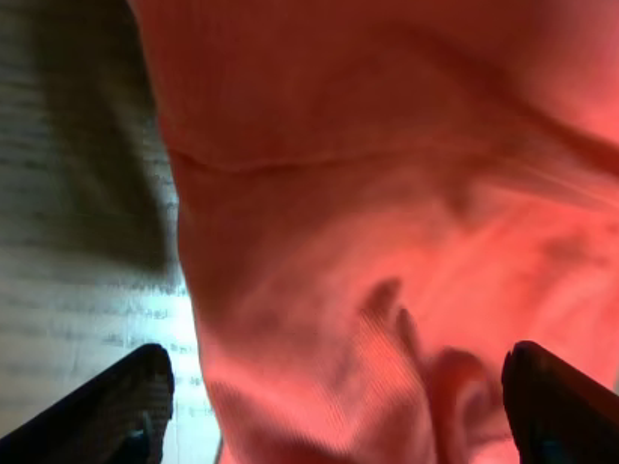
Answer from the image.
Input: To aim at the red cloth at (448,181), where should the TCP go, across and up or down? Tell me briefly.
Output: Shift 2.7 centimetres right and 2.4 centimetres up.
Input: Compute the distance along the gripper's forward axis from the finger tips to the red cloth at (448,181). Tell me briefly.
Output: About 3.5 centimetres, forward only.
